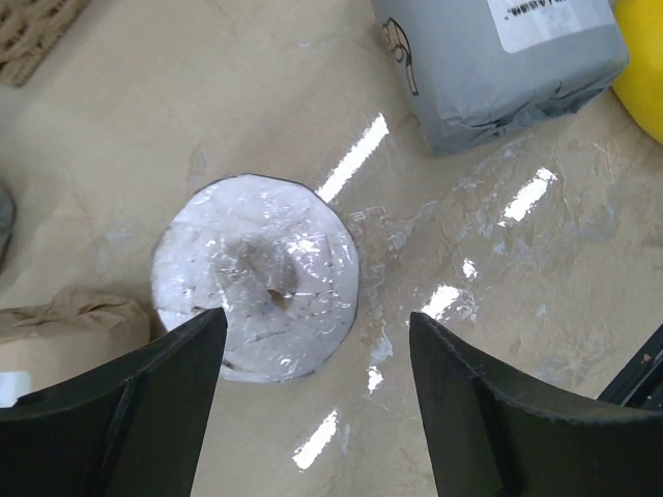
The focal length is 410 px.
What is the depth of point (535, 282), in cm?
28.6
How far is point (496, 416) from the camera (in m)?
0.070
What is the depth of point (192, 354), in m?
0.112
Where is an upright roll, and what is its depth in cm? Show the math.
Position in the image: (256, 278)
Edges: (180, 211), (339, 344)
Apparent size = sqrt((339 - 180)^2 + (344 - 211)^2) = 207 px
Physical size: about 9.8 cm
Distance = focal length * physical size / apparent size = 410 * 9.8 / 207 = 19.4 cm
